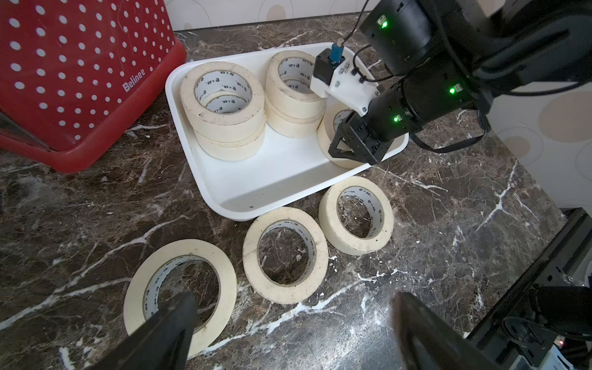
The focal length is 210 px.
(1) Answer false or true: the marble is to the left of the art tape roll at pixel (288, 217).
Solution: true
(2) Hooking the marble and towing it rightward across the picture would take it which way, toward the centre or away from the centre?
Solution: toward the centre
